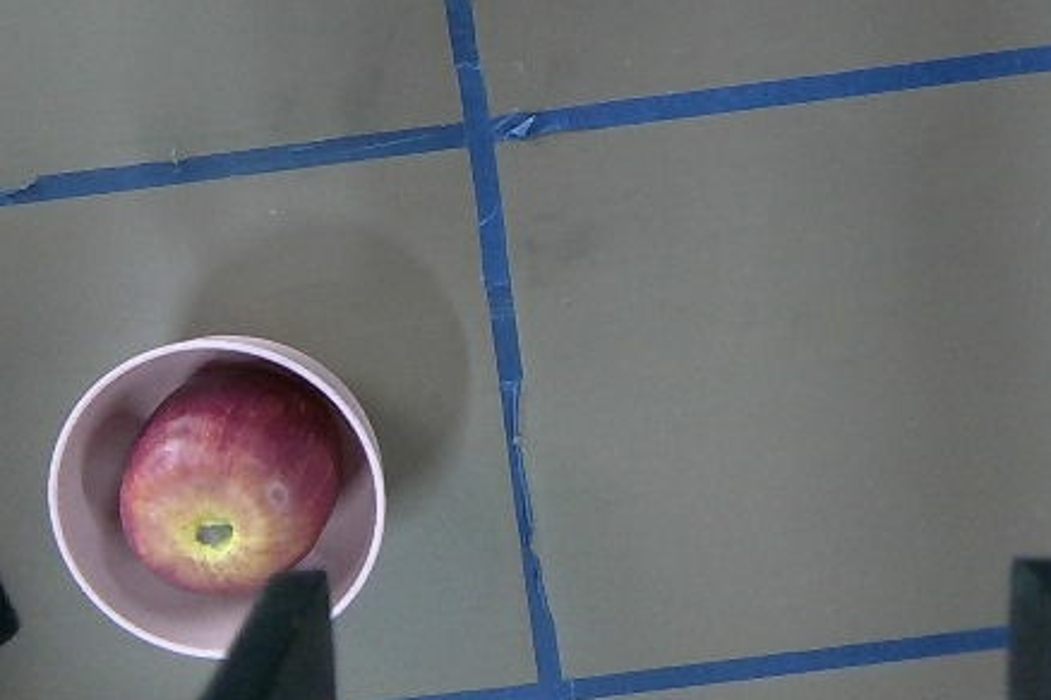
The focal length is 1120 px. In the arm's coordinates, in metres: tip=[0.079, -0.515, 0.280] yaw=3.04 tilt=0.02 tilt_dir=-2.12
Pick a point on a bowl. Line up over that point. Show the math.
Bowl: at (169, 617)
Going straight down, the gripper lands at: (610, 280)
Gap right in the picture ≈ -0.166 m
Gap up in the picture ≈ -0.116 m
Picture right, in the arm's axes = (cos(yaw), sin(yaw)) = (cos(3.04), sin(3.04)) = (-0.995, 0.101)
Picture up, in the arm's axes = (-sin(yaw), cos(yaw)) = (-0.101, -0.995)
Move = gap right × picture right + gap up × picture up = -0.166 × (-0.995, 0.101) + (-0.116) × (-0.101, -0.995) = (0.177, 0.099) m
New position = tip + move = (0.079, -0.515) + (0.177, 0.099) = (0.256, -0.416) m
Distance to move = √(0.177² + 0.099²) = 0.203 m
Already lined up (within 0.02 m)? 0.203 ≥ 0.02, so no
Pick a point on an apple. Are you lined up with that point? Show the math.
Apple: at (231, 475)
Going straight down, the gripper lands at: (610, 280)
Gap right in the picture ≈ -0.131 m
Gap up in the picture ≈ -0.054 m
Picture right, in the arm's axes = (cos(yaw), sin(yaw)) = (cos(3.04), sin(3.04)) = (-0.995, 0.101)
Picture up, in the arm's axes = (-sin(yaw), cos(yaw)) = (-0.101, -0.995)
Move = gap right × picture right + gap up × picture up = -0.131 × (-0.995, 0.101) + (-0.054) × (-0.101, -0.995) = (0.136, 0.040) m
New position = tip + move = (0.079, -0.515) + (0.136, 0.040) = (0.215, -0.475) m
Distance to move = √(0.136² + 0.040²) = 0.142 m
Lined up (within 0.02 m)? 0.142 ≥ 0.02, so no
